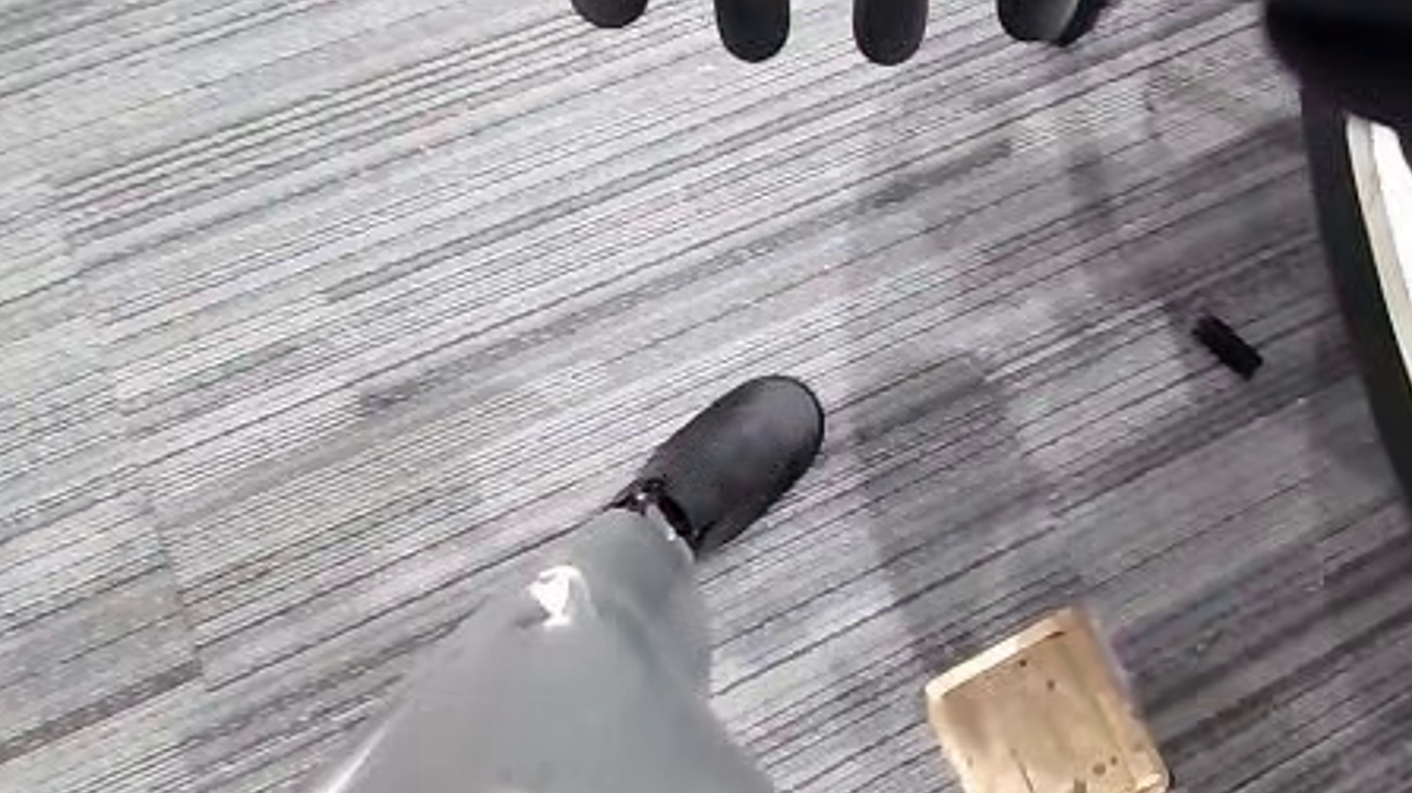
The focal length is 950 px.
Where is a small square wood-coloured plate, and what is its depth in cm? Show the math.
Location: (1037, 728)
Endpoints: (966, 782), (1130, 700)
Size in pixels = √((1130 - 966)² + (782 - 700)²) = 183 px
Actual size ≈ 10.2 cm
Depth = focal length × actual size / size in pixels = 950 × 10.2 / 183 = 53.0 cm
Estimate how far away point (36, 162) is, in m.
0.541
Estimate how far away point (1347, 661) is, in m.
0.554
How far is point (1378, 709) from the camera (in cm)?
55.0
